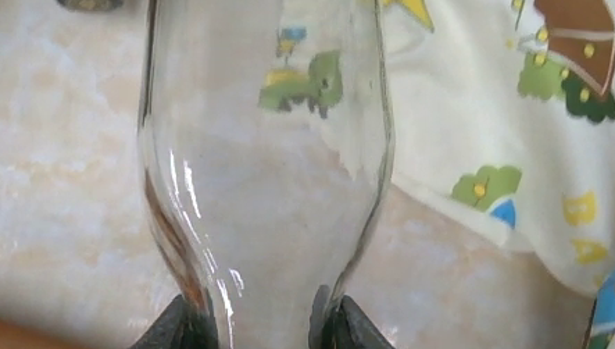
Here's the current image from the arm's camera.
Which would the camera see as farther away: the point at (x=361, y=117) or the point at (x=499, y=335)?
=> The point at (x=499, y=335) is the farther one.
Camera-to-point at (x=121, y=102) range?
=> The point at (x=121, y=102) sits about 272 millimetres away.
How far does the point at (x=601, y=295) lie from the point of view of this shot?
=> About 189 millimetres.
